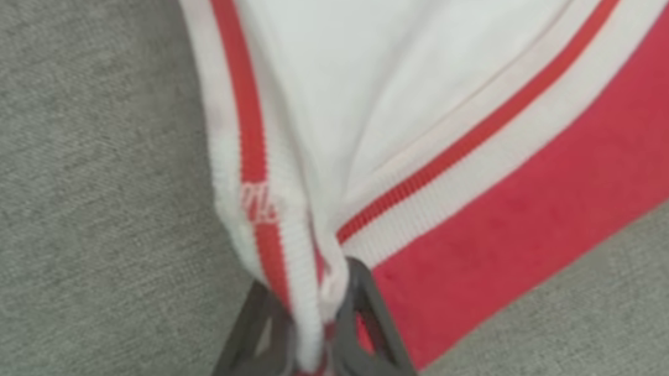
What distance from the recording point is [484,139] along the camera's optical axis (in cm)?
14.5

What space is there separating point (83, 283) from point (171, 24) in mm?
62

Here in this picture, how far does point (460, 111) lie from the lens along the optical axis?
0.146m

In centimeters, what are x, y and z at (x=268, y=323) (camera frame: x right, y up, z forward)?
(-1.0, -2.1, 9.0)

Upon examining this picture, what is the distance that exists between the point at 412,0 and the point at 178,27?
5.4cm

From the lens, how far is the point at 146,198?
0.134m

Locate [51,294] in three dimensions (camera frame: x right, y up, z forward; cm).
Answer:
(-6.3, -2.4, 12.8)

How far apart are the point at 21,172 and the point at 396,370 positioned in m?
0.095

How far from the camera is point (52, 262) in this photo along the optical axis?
129mm

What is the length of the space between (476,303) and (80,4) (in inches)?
4.62

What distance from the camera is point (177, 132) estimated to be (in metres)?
0.136

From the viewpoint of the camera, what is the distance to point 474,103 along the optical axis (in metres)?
0.147

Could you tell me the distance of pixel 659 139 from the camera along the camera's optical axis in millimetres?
167

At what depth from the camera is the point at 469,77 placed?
148 mm

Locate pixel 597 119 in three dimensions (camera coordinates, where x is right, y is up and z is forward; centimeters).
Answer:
(6.7, 1.7, 16.0)

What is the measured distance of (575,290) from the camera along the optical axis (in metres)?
0.164
